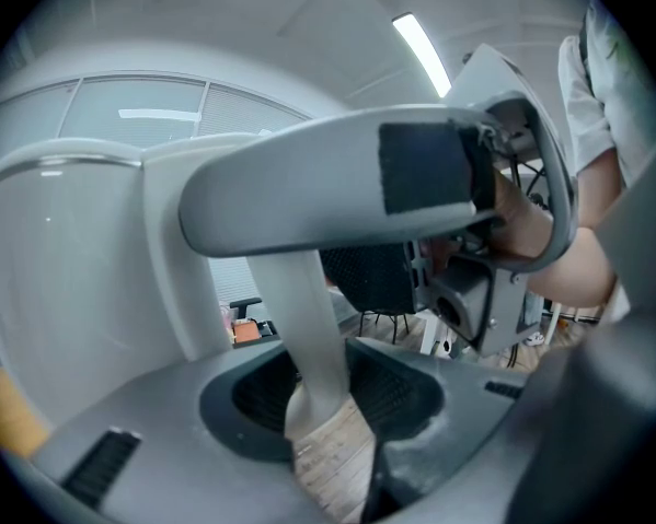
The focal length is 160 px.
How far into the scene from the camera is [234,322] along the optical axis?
953 mm

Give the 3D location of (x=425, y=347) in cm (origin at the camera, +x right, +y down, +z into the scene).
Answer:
(52.9, 46.5, 77.1)

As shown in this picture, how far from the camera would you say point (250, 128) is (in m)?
1.035

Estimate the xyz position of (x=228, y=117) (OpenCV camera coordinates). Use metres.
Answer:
(-0.762, -1.116, 0.896)

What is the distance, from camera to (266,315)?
1282 mm

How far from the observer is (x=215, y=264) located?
100.1 centimetres

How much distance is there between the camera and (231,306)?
1010mm

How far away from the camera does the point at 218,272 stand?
1020mm

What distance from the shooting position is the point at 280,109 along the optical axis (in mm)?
1180

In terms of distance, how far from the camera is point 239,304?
104.4 cm

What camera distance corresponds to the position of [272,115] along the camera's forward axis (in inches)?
44.73

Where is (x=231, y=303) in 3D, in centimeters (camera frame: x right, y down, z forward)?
(-65.6, 28.8, 101.5)
